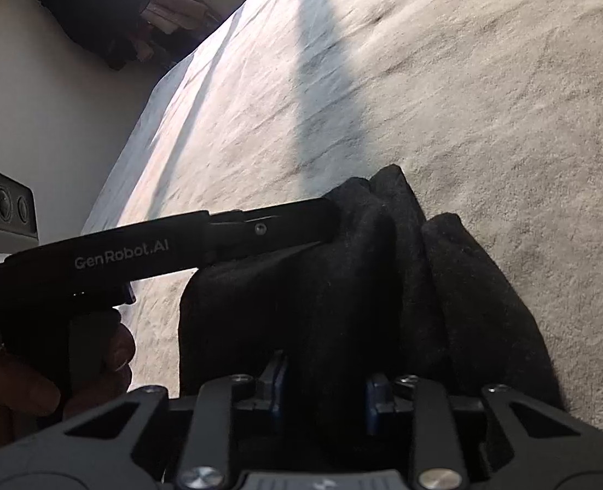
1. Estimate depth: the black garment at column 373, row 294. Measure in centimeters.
13.2 centimeters
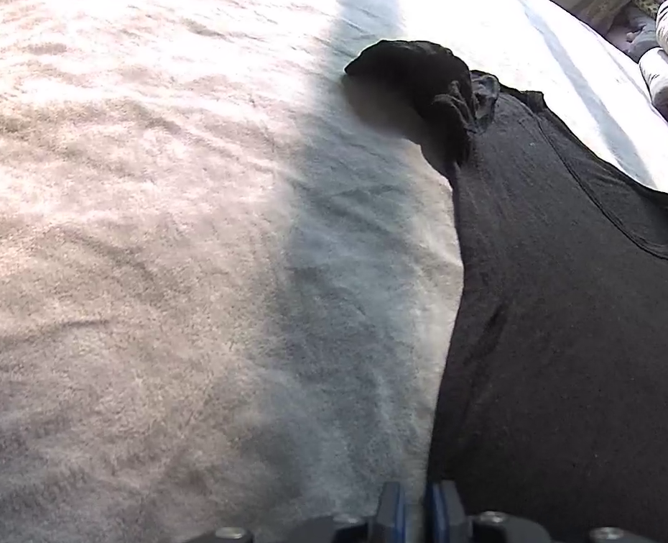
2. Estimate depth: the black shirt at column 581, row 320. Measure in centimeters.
27.2 centimeters
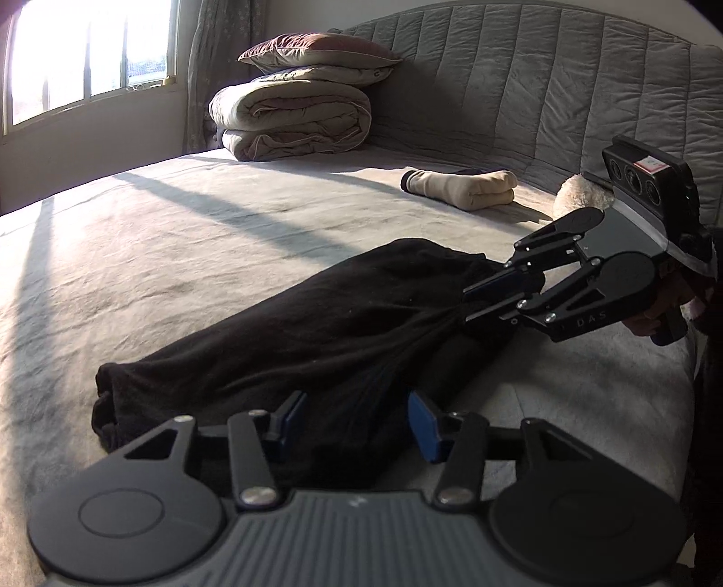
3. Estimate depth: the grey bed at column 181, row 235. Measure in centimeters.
43.2 centimeters
